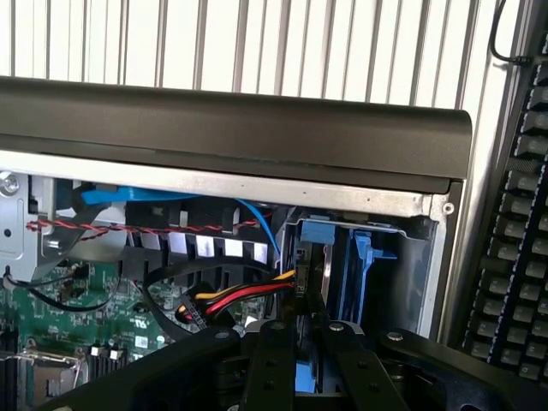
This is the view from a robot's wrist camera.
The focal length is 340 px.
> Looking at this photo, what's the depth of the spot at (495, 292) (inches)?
~10.8 inches
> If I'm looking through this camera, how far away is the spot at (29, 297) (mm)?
~354 millimeters
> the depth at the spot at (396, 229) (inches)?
~6.4 inches
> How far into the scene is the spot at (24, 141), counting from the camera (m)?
~0.167 meters
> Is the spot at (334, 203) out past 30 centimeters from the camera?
Nope
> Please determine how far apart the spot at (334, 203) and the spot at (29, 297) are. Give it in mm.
~365 millimeters
